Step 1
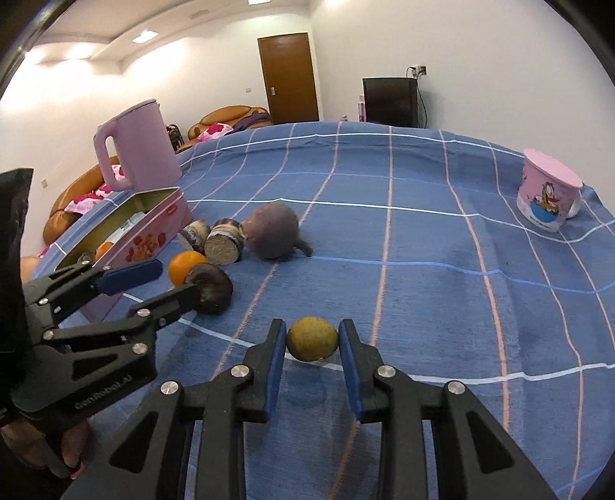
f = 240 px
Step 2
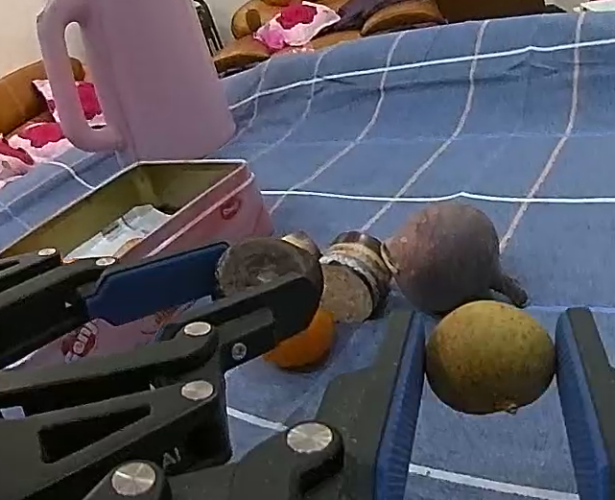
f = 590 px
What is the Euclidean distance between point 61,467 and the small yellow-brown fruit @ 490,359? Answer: 3 inches
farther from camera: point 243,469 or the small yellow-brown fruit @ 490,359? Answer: the small yellow-brown fruit @ 490,359
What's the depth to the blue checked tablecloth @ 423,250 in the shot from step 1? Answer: 7 inches
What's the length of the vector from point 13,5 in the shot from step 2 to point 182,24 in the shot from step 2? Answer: 144 inches
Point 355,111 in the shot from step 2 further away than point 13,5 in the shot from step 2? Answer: nope
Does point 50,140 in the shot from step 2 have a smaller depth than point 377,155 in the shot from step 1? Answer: nope
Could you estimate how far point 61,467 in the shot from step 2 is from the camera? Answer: 4 inches
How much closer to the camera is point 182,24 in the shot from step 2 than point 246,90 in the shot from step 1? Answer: 103 inches
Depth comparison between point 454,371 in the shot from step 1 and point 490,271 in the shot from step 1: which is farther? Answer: point 490,271 in the shot from step 1
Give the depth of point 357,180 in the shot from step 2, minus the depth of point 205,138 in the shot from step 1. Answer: -95 inches
